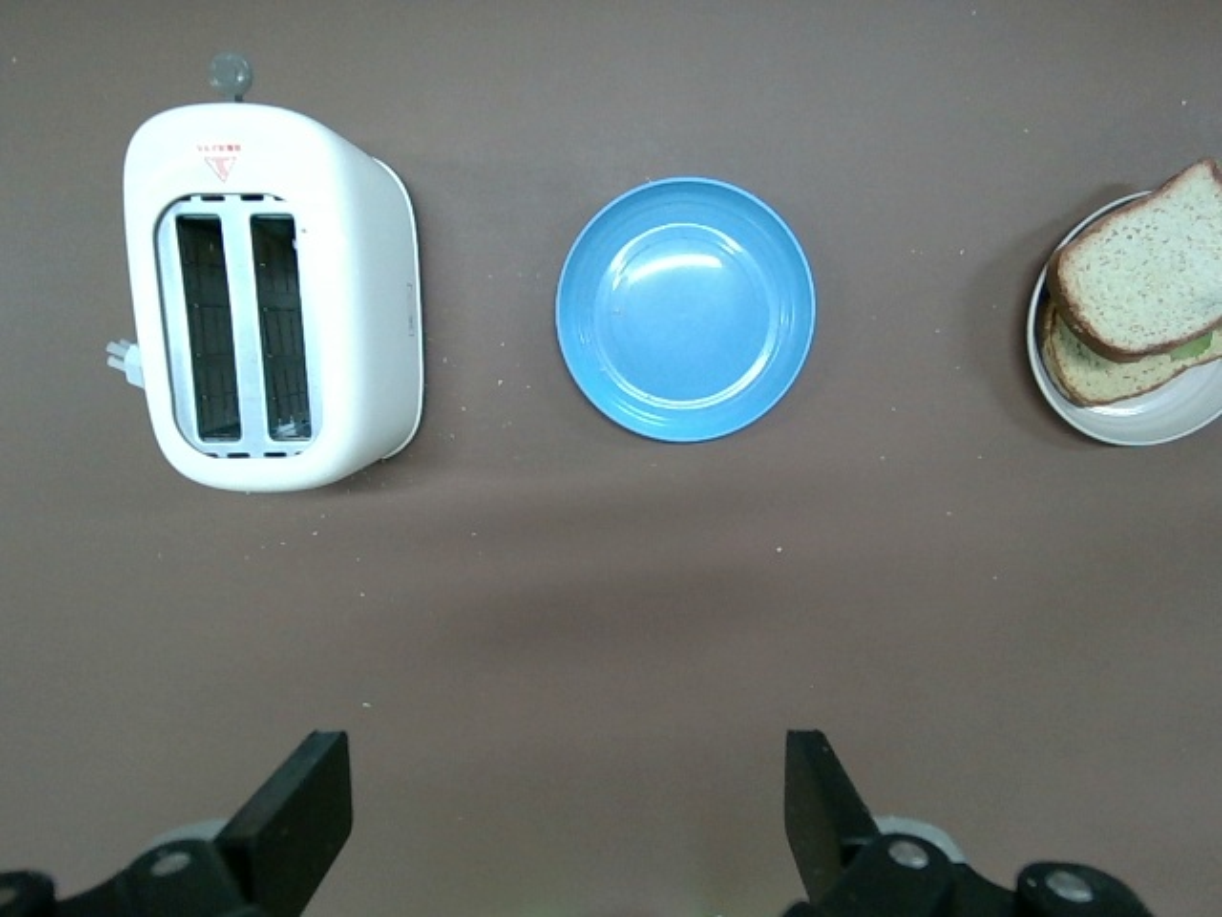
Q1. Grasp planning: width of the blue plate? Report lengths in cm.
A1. It measures about 19.6 centimeters.

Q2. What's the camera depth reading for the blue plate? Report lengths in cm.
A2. Close to 57.7 centimeters.

